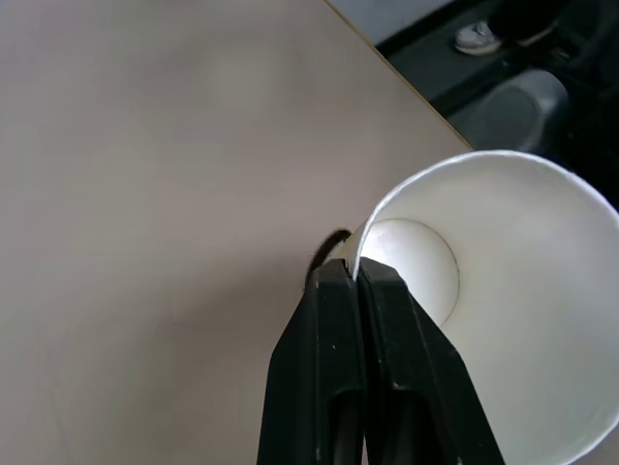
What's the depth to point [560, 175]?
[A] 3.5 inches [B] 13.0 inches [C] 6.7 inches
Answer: [A] 3.5 inches
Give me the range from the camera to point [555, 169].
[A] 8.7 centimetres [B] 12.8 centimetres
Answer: [A] 8.7 centimetres
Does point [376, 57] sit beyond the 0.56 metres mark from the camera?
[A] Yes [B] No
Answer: [B] No
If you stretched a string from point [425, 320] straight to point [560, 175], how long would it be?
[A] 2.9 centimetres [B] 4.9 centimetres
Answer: [B] 4.9 centimetres
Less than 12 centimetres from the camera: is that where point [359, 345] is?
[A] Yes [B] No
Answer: [A] Yes
